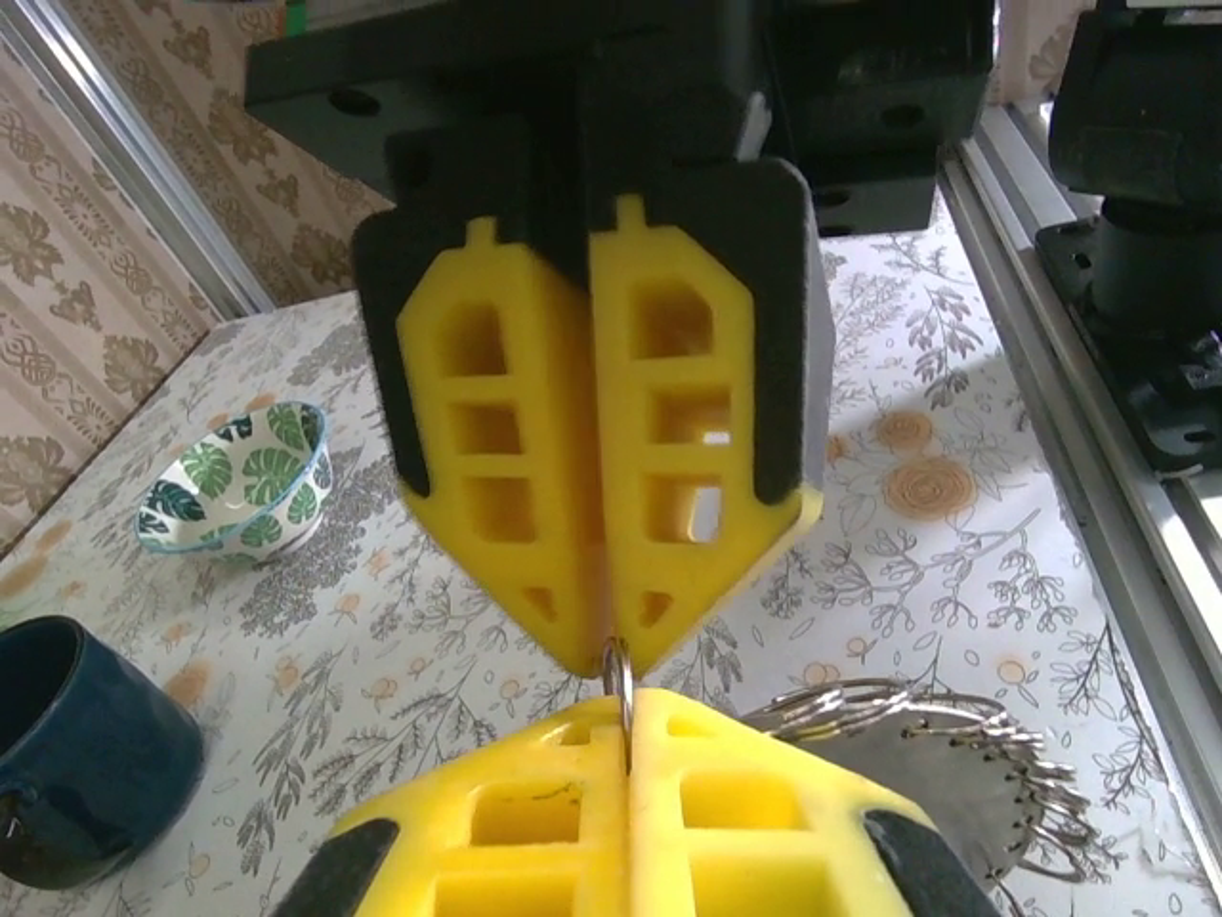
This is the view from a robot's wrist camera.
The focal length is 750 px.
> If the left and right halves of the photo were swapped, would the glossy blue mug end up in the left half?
No
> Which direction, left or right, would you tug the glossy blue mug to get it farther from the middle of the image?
Left
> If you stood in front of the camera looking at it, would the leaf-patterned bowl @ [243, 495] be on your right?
Yes
